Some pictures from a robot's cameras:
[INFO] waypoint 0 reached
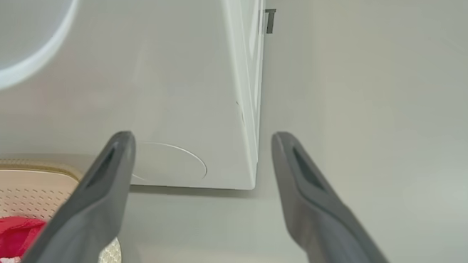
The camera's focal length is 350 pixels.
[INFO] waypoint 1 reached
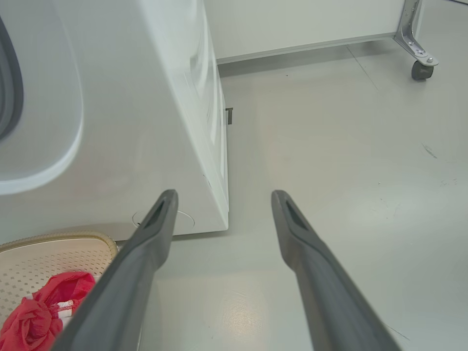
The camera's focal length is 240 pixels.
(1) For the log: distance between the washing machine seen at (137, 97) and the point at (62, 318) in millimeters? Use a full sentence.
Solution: From the washing machine seen at (137, 97) to the point at (62, 318) it is 370 millimeters.
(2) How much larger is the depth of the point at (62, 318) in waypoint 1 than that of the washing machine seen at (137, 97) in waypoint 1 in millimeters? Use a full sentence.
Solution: The front-to-back separation from the washing machine seen at (137, 97) in waypoint 1 back to the point at (62, 318) in waypoint 1 is 103 millimeters.
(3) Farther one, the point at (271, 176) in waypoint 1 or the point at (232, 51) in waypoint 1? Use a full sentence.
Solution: Of the point at (271, 176) in waypoint 1 and the point at (232, 51) in waypoint 1, the one with the larger depth is the point at (232, 51) in waypoint 1.
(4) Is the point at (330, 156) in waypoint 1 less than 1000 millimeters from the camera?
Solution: yes
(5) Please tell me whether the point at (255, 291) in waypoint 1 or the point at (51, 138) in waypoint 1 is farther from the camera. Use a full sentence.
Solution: Between the point at (255, 291) in waypoint 1 and the point at (51, 138) in waypoint 1, the more distant from the lens is the point at (255, 291) in waypoint 1.
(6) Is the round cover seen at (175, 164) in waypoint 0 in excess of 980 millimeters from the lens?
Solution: no
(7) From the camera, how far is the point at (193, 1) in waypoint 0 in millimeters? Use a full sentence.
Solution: The estimated depth of the point at (193, 1) in waypoint 0 from the camera is 249 millimeters.
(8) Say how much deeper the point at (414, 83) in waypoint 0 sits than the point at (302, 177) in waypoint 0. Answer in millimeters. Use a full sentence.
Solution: With the point at (302, 177) in waypoint 0 set to zero depth, the point at (414, 83) in waypoint 0 sits at 494 millimeters.
